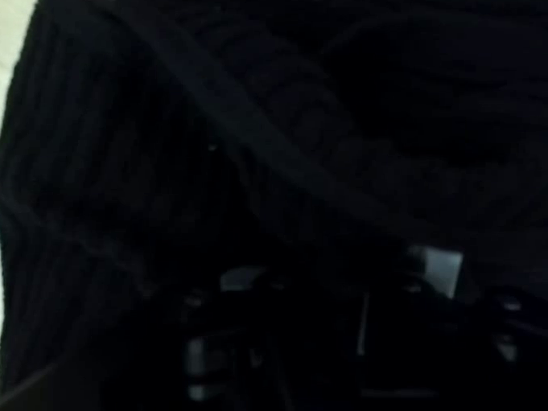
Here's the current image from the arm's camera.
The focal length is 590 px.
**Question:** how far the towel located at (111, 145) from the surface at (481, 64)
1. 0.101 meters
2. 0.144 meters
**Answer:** 1. 0.101 meters

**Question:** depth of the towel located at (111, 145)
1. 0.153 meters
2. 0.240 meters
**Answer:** 1. 0.153 meters

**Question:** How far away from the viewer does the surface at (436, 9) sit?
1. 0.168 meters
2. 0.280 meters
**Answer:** 1. 0.168 meters

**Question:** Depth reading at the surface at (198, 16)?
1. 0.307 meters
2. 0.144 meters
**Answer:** 2. 0.144 meters

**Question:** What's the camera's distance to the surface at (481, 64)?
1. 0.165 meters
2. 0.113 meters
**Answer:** 1. 0.165 meters

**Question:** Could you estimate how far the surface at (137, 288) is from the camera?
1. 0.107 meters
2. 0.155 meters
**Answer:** 2. 0.155 meters

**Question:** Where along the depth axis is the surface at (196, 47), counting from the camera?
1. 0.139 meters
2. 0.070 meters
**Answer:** 1. 0.139 meters

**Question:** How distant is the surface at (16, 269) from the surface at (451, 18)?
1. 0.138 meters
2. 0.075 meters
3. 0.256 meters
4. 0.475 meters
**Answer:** 1. 0.138 meters

